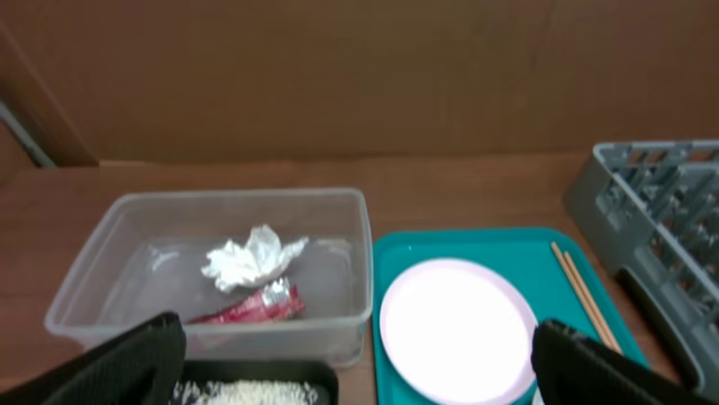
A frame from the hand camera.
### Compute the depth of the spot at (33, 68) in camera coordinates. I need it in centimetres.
57

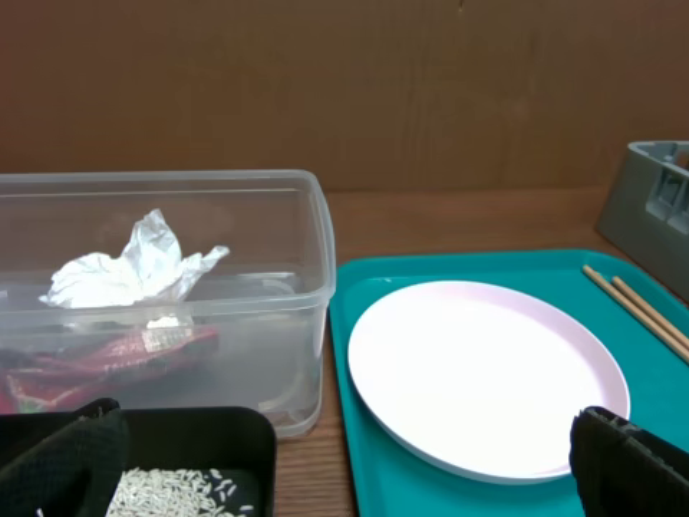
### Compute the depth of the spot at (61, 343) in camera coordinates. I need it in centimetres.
24

